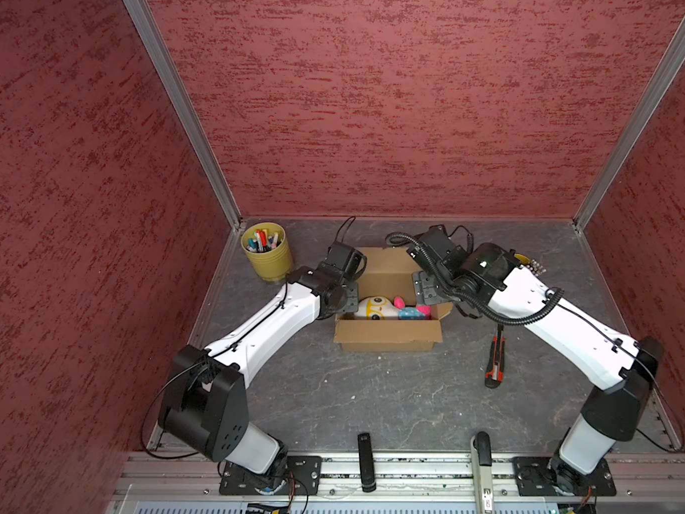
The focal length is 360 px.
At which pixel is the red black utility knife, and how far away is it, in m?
(496, 372), 0.893 m
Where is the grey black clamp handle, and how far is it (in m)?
(481, 452), 0.743 m
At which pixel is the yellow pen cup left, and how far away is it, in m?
(266, 244), 1.007 m
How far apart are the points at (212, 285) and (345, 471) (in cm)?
68.8
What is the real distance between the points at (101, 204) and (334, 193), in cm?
61.4
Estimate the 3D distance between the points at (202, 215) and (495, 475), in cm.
102.3
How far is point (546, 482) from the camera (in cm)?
74.6
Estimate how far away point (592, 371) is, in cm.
46.5
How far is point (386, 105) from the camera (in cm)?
93.7
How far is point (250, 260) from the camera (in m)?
0.985
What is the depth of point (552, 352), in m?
0.939
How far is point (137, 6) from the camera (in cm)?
75.9
